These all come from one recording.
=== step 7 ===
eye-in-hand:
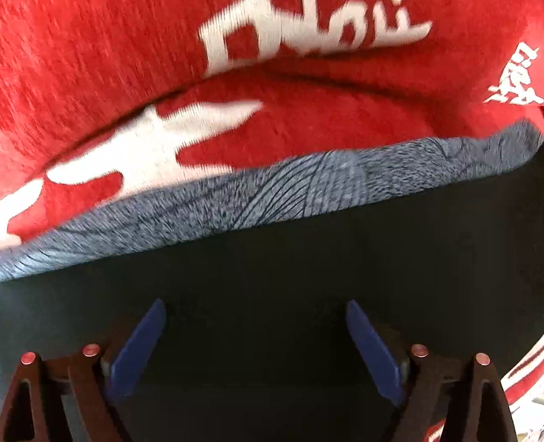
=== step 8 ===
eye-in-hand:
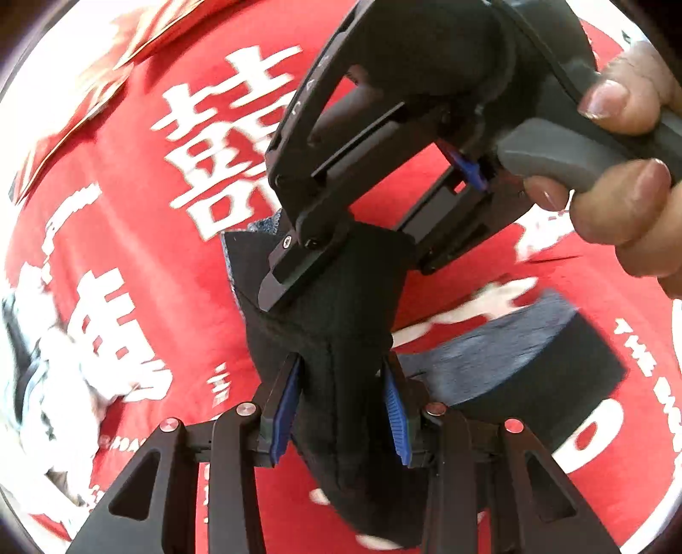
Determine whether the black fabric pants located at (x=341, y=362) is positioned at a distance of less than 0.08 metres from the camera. no
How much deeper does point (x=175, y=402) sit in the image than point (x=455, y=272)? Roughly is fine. approx. 0.06 metres
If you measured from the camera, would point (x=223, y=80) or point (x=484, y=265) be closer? point (x=223, y=80)
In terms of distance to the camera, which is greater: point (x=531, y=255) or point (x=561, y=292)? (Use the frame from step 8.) point (x=531, y=255)
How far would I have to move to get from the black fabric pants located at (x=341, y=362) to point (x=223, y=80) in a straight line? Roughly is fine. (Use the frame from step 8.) approx. 0.37 metres
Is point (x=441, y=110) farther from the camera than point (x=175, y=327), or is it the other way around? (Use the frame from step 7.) point (x=441, y=110)
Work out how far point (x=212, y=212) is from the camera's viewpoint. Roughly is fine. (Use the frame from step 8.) approx. 0.32 metres
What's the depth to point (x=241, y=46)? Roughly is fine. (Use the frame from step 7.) approx. 0.12 metres
